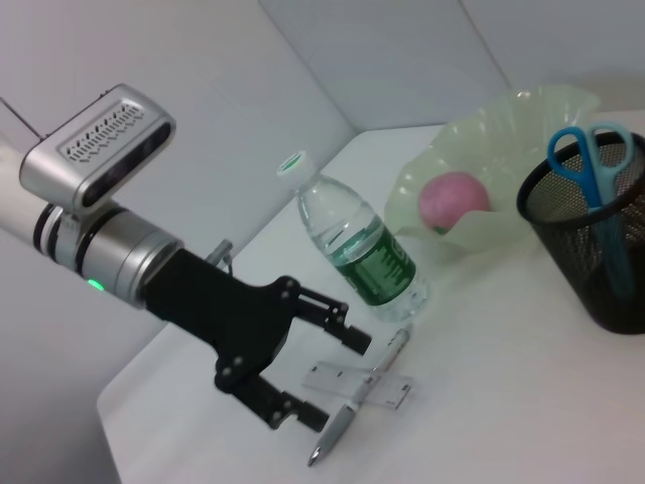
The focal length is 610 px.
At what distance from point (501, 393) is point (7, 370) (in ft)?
2.35

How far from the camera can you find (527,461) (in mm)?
376

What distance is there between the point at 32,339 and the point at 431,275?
23.45 inches

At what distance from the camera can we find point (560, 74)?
2.028 ft

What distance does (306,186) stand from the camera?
1.676ft

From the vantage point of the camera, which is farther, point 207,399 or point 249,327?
point 207,399

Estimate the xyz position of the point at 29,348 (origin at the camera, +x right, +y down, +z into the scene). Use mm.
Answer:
(-421, 147, 867)

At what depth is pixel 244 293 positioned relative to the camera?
42.1cm

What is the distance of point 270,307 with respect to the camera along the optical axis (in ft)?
1.38

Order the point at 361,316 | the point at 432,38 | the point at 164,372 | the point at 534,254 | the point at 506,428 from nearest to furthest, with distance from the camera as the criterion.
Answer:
1. the point at 506,428
2. the point at 534,254
3. the point at 361,316
4. the point at 432,38
5. the point at 164,372

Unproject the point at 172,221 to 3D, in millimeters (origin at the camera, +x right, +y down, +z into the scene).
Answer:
(-241, -35, 944)

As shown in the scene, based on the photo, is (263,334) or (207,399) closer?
(263,334)

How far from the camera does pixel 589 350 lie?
1.343 feet

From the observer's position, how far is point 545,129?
2.012 ft

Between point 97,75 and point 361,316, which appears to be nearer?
point 361,316

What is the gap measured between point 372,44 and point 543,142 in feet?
1.02

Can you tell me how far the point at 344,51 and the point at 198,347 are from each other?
468mm

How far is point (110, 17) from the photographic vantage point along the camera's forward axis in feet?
2.85

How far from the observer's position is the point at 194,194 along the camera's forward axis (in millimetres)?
954

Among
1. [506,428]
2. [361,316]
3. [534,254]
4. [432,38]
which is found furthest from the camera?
[432,38]

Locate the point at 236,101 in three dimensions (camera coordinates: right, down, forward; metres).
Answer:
(-0.147, -0.225, 0.967)

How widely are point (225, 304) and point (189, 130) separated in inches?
22.96

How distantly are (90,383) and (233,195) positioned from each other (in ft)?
1.17
